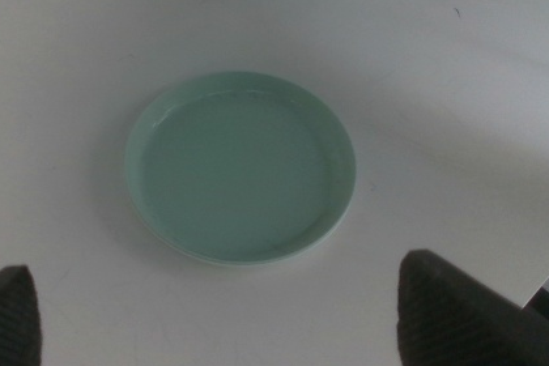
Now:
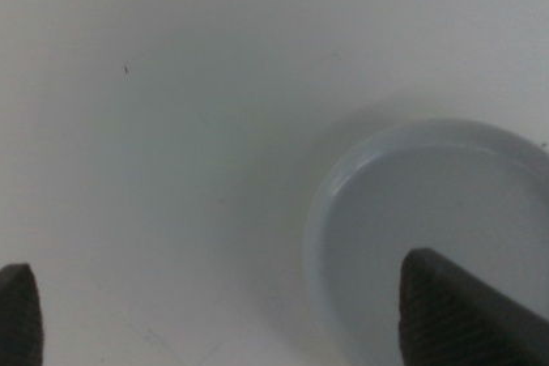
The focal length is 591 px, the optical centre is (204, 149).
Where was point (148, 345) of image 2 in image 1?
hidden
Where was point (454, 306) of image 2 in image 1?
on the gripper
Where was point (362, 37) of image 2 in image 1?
[142, 39]
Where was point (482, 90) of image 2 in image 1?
[234, 61]
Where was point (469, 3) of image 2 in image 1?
[216, 9]
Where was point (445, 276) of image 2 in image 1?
on the gripper
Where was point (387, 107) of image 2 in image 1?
[168, 81]
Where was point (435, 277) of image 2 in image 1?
on the gripper
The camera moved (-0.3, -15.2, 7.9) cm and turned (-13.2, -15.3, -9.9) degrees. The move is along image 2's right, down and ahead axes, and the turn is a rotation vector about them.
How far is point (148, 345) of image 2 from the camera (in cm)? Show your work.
Same point in image 1: hidden, so can't triangulate
Depth by eye ≈ 39.1 cm
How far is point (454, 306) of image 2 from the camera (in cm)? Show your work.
Same point in image 1: it moves with the camera, so can't triangulate
Depth by eye ≈ 9.6 cm
